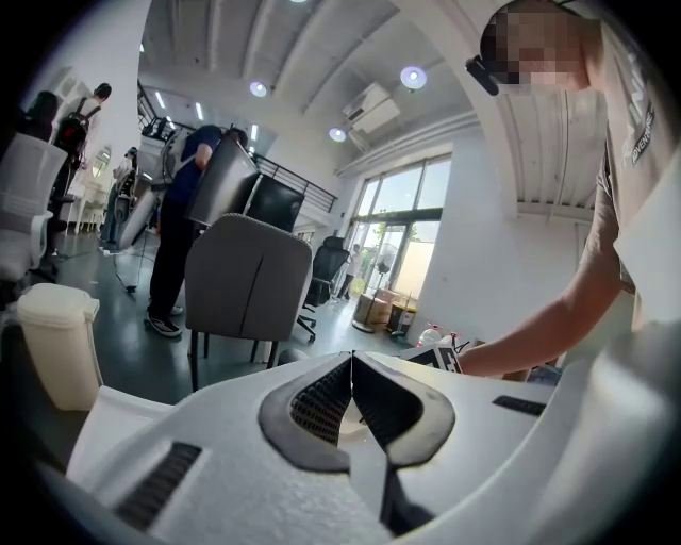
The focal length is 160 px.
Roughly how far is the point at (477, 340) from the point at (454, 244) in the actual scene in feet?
The Euclidean distance from the point at (477, 340) to the point at (454, 244) measures 5.1 ft.
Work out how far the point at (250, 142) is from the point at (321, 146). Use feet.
In the real scene, the point at (250, 142) and the point at (321, 146) are separated by 9.9 ft, point to point.
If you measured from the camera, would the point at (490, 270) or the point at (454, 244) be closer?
Between the point at (454, 244) and the point at (490, 270), the nearer to the camera turns out to be the point at (490, 270).
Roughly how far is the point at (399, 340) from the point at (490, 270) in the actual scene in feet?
A string stretched from the point at (399, 340) to the point at (490, 270) would measure 5.7 ft.
